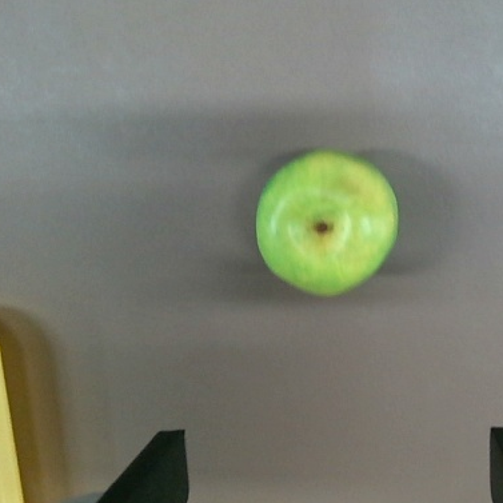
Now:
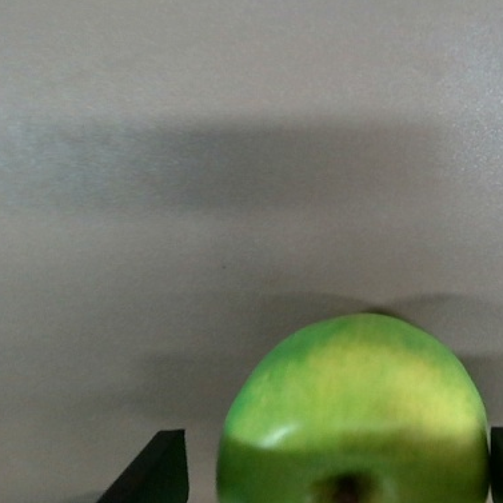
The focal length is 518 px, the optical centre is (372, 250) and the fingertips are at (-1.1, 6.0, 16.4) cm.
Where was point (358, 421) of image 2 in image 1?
[328, 186]
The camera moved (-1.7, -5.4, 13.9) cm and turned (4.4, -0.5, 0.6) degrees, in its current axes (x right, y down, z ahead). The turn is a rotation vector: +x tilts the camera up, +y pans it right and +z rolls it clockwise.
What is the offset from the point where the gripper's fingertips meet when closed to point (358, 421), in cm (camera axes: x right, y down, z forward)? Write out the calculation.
Same point in image 1: (328, 186)
Lens distortion: small
With the camera's turn undone = (328, 186) rotated by (-4.4, 0.5, -0.6) degrees = (332, 227)
Shift in y = 227 - 421 = -194 px
Pixels from centre = 227 - 250 = -23 px
Depth = (focal length * move down - pixels from centre * move ahead) / shift = (518 * (-5.4) - (-23) * 13.9) / (-194) = (-2797.2 - (-319.7)) / (-194) = -2477.5 / (-194) = 12.8 cm
Right of the camera = (x - centre x) * depth / focal length = (358 - 372) * 12.8 / 518 = -0.3 cm
Down from the camera = (y - centre y) * depth / focal length = (421 - 250) * 12.8 / 518 = 4.2 cm
From the fingertips = (right, down, depth) - fingertips = (-0.3, 4.2, 12.8) - (-1.1, 6.0, 16.4) = (0.8, -1.8, -3.6) cm
Between the fingers? no
